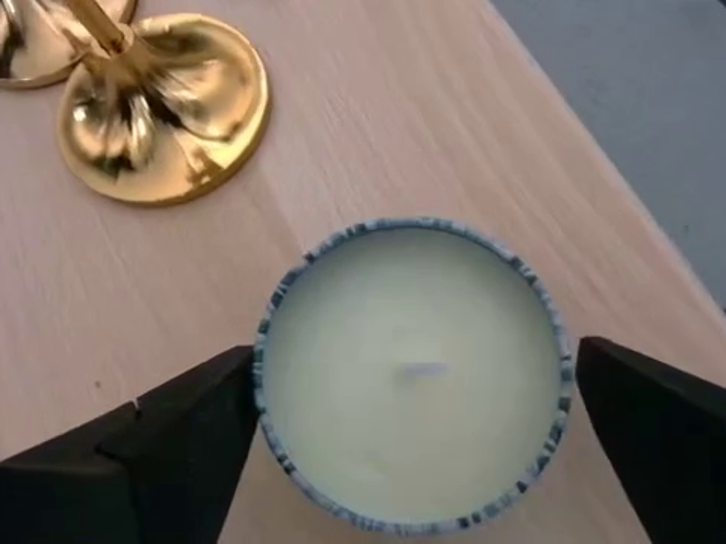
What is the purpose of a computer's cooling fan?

A cooling fan moves air through the computer to carry heat away from its components.

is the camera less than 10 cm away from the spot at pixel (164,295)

No.

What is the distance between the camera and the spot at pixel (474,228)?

13.0 cm.

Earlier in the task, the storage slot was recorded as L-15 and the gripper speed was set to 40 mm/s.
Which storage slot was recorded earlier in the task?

The storage slot recorded earlier was L-15.

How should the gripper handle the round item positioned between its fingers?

It should grasp the item gently by its opposite outer sides and keep it level, without pressing on the top.

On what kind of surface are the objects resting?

The objects are resting on a light, wood-grained surface.

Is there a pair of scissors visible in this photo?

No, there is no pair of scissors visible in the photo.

